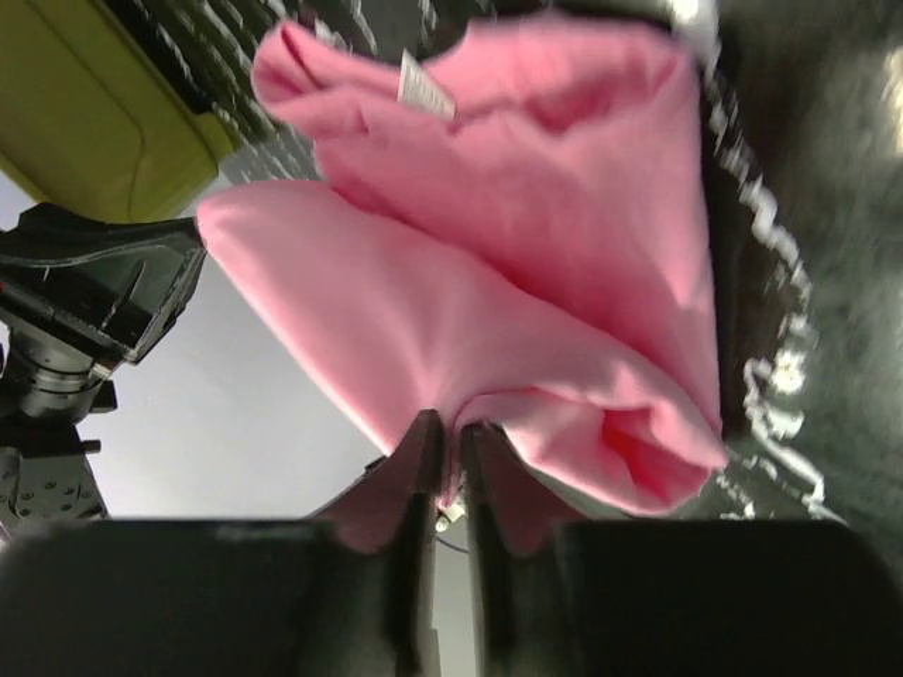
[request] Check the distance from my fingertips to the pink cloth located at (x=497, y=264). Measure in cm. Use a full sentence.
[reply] Right now, the pink cloth is 9.5 cm from the gripper tips.
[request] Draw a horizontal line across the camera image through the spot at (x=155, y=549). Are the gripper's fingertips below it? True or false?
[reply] False.
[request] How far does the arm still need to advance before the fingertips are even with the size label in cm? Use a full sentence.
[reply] The axial distance from the jaws to the size label is 13.6 cm.
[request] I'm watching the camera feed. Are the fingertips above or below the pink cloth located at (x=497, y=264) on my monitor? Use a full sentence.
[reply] In the picture, the fingertips are below the pink cloth located at (x=497, y=264).
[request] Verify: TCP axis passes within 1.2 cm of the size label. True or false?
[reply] false
